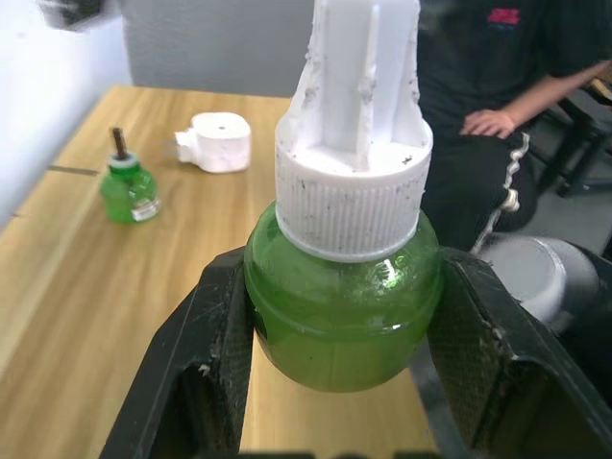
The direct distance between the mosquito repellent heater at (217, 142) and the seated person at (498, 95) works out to 77.9 centimetres.
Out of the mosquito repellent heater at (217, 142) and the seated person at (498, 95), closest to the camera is the mosquito repellent heater.
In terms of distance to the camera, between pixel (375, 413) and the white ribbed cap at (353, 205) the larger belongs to pixel (375, 413).
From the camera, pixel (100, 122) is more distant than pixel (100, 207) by 11.0 centimetres.
